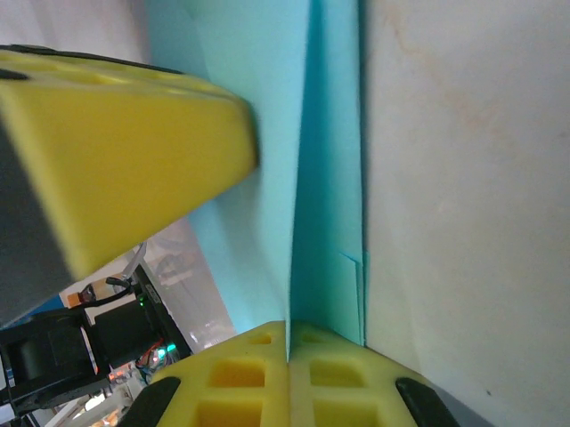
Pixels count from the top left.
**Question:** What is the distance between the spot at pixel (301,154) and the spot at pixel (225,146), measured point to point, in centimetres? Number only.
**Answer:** 1.5

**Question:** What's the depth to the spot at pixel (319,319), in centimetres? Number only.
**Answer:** 8.3

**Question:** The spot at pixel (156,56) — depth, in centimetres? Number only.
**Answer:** 11.7

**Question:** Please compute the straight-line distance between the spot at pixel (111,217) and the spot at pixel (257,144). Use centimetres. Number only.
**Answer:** 3.3

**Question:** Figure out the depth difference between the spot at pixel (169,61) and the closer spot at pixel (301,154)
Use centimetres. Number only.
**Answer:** 4.2

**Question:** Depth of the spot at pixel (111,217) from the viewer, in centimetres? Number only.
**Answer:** 5.9

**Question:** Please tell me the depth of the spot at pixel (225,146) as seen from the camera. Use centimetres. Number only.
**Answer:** 6.9

